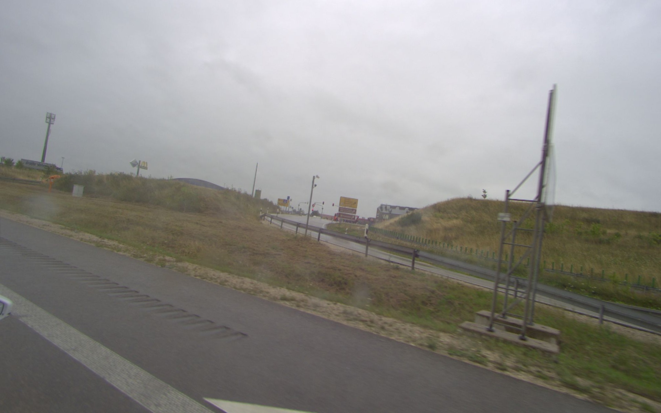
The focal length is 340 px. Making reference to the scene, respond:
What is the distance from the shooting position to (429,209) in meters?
71.8

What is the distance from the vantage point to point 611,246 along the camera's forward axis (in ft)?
146

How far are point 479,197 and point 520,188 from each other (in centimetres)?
7219

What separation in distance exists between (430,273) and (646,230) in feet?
199

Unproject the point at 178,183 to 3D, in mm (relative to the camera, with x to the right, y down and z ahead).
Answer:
(-18925, -3858, 41913)

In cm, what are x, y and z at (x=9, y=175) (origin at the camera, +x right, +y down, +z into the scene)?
(-7011, -836, 7376)

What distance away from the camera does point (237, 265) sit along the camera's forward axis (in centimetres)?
1067

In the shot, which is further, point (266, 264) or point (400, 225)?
point (400, 225)

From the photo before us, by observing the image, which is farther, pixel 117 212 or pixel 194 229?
pixel 117 212

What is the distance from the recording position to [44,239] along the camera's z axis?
8369 millimetres

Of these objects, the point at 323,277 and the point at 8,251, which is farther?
the point at 323,277

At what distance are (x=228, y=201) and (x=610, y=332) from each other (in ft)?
106

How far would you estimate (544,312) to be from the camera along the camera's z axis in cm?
821

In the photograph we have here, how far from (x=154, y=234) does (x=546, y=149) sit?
1380 centimetres

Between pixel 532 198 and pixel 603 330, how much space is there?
3686mm

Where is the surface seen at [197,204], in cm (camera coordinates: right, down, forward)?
(-1161, -96, 2936)

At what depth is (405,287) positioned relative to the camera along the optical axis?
901 cm

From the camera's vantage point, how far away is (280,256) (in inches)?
461

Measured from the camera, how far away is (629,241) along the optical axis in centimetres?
4652

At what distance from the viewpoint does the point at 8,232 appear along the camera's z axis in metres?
8.70

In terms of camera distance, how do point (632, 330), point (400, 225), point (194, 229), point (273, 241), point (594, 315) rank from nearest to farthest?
point (632, 330), point (594, 315), point (194, 229), point (273, 241), point (400, 225)

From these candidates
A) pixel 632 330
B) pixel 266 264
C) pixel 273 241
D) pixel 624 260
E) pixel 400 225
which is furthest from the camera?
pixel 400 225

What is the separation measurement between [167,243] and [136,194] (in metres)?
31.5
